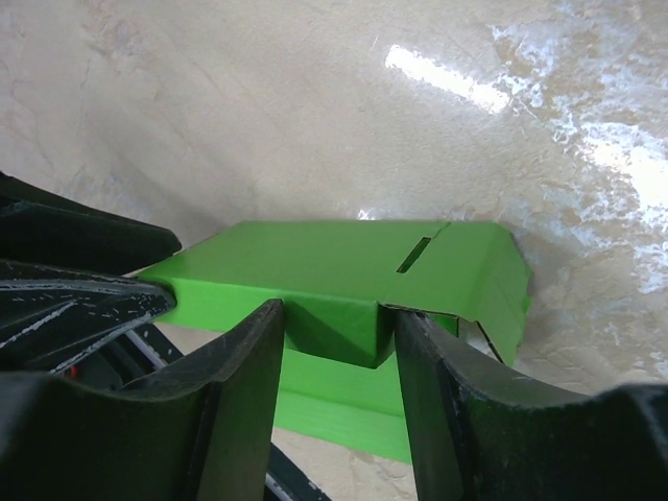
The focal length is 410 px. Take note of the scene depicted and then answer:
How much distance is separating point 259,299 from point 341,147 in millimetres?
106

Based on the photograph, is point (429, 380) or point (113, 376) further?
point (113, 376)

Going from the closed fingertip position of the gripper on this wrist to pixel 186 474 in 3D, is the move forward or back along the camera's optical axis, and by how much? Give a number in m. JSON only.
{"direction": "back", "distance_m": 0.087}

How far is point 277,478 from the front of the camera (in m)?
0.28

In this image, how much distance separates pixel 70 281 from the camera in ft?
0.52

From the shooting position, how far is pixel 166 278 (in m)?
0.18

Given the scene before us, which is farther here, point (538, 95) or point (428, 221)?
point (428, 221)

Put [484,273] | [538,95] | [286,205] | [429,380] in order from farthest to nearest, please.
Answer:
[286,205] > [538,95] > [484,273] > [429,380]

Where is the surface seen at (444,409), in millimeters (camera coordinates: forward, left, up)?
(78, -19, -29)

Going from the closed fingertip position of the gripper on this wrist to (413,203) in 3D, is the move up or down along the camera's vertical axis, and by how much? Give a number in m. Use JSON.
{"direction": "up", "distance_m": 0.045}

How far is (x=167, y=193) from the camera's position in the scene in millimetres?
293

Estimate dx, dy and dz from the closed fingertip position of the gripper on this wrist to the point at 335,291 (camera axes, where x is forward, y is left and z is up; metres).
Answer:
(-0.008, 0.001, 0.006)

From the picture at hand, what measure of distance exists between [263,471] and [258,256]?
98 millimetres

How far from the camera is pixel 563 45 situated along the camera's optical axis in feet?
0.55

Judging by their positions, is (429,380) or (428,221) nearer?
(429,380)

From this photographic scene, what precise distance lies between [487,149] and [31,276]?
194mm

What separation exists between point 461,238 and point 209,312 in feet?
0.36

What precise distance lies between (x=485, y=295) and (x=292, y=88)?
0.538 feet

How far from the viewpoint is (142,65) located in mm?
291

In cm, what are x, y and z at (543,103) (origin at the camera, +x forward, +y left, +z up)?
(17.4, -8.6, 6.5)

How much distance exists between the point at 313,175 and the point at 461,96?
3.49 inches

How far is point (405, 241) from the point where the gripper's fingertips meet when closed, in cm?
5.0

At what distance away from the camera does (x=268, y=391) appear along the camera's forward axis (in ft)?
0.39

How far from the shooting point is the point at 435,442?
0.279 feet

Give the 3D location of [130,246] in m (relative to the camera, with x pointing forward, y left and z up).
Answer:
(0.200, 0.103, 0.005)

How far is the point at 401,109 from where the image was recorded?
0.670ft

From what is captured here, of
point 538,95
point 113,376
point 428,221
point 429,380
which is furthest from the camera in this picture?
point 113,376
